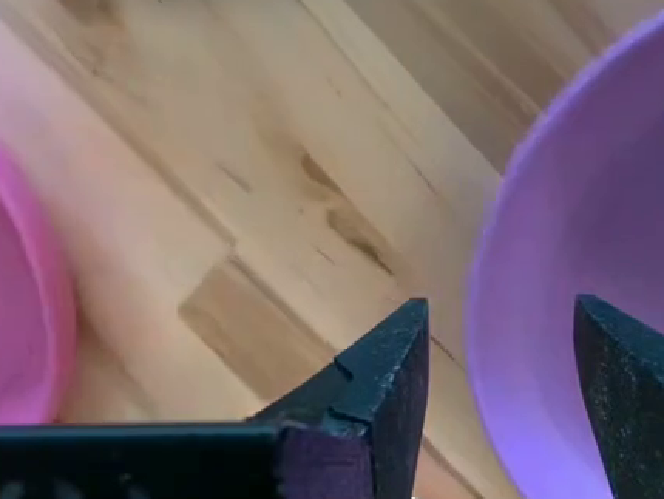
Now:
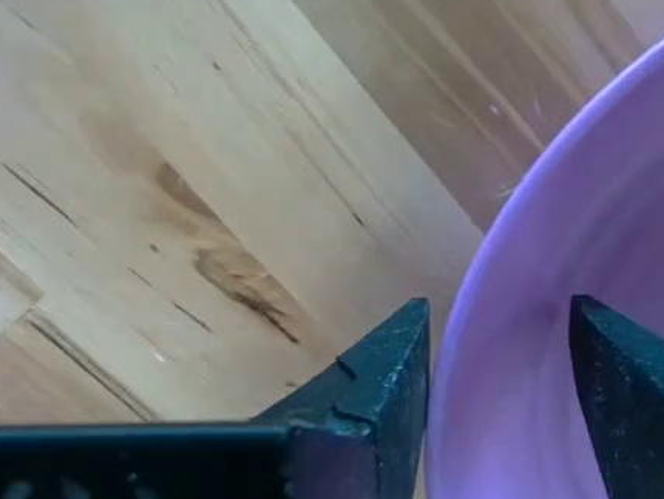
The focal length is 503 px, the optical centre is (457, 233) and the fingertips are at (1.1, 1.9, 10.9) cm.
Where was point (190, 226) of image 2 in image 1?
[323, 195]
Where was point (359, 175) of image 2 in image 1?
[429, 156]
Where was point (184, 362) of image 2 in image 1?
[321, 287]
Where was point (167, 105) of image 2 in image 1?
[307, 118]
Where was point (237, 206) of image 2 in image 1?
[351, 180]
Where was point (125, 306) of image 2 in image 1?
[285, 249]
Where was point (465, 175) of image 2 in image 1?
[500, 150]
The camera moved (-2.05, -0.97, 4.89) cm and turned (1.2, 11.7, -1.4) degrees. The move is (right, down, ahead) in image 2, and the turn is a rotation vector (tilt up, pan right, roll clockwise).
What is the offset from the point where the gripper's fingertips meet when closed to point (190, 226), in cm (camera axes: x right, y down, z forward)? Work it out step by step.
Match in image 1: (323, 195)
Lens distortion: small
With the camera's turn undone = (323, 195) rotated by (-1.2, -11.7, 1.4) degrees = (206, 198)
Parallax in y = 198 − 226 = -28 px
Pixels from centre = 198 − 233 = -35 px
Depth = (focal length × move down − pixels from centre × move ahead) ÷ parallax = (503 × (-0.97) − (-35) × 4.89) ÷ (-28) = (-487.91 − (-171.15)) ÷ (-28) = -316.76 ÷ (-28) = 11.3 cm
Right of the camera = (x − centre x) × depth ÷ focal length = (190 − 457) × 11.3 ÷ 503 = -6.0 cm
Down from the camera = (y − centre y) × depth ÷ focal length = (226 − 233) × 11.3 ÷ 503 = -0.2 cm
From the fingertips = (right, down, depth) − fingertips = (-6.0, -0.2, 11.3) − (1.1, 1.9, 10.9) = (-7.1, -2.1, 0.4) cm
Between the fingers? no
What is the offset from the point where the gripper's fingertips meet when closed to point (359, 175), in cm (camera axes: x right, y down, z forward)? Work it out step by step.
Match in image 1: (429, 156)
Lens distortion: small
With the camera's turn undone = (429, 156) rotated by (-1.2, -11.7, 1.4) degrees = (325, 162)
Parallax in x = 325 − 359 = -34 px
Pixels from centre = 325 − 457 = -132 px
Depth = (focal length × move right − pixels from centre × move ahead) ÷ parallax = (503 × (-2.05) − (-132) × 4.89) ÷ (-34) = (-1031.15 − (-645.48)) ÷ (-34) = -385.67 ÷ (-34) = 11.3 cm
Right of the camera = (x − centre x) × depth ÷ focal length = (359 − 457) × 11.3 ÷ 503 = -2.2 cm
Down from the camera = (y − centre y) × depth ÷ focal length = (175 − 233) × 11.3 ÷ 503 = -1.3 cm
From the fingertips = (right, down, depth) − fingertips = (-2.2, -1.3, 11.3) − (1.1, 1.9, 10.9) = (-3.3, -3.2, 0.4) cm
Between the fingers? no
